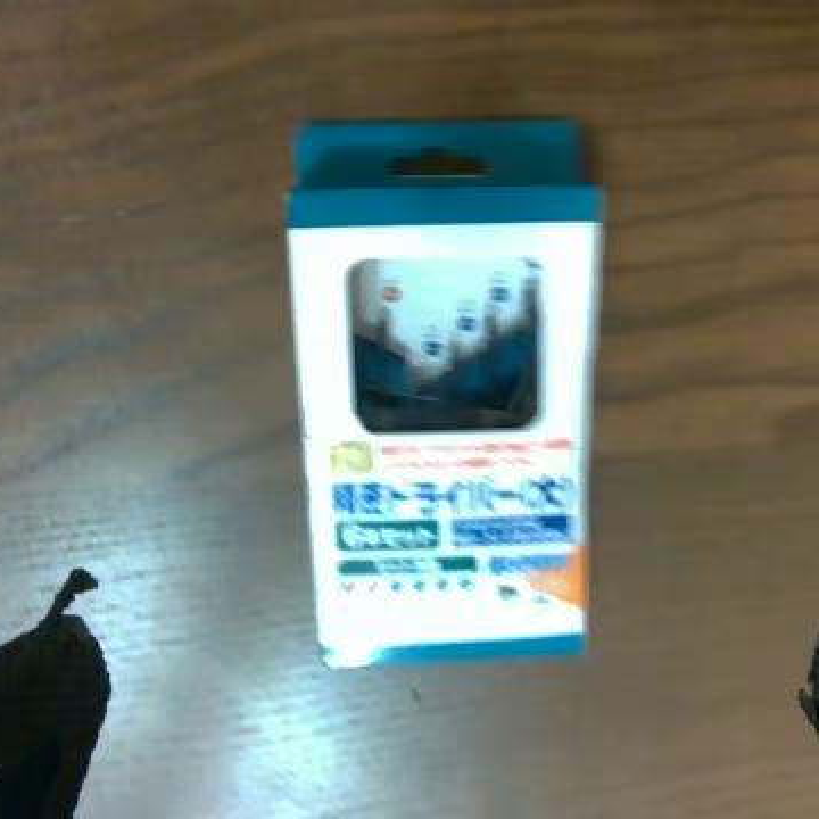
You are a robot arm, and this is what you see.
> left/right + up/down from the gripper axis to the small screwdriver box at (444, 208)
2 millimeters left and 40 millimeters up.
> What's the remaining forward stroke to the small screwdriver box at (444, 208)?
112 millimeters.
